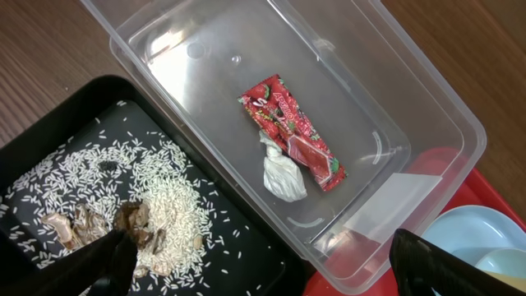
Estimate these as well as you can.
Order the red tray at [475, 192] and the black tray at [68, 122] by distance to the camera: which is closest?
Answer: The black tray.
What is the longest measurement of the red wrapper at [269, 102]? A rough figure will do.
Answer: 134 mm.
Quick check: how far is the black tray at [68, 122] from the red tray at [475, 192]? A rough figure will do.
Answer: 461 mm.
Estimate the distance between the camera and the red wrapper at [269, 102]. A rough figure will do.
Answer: 280 mm.
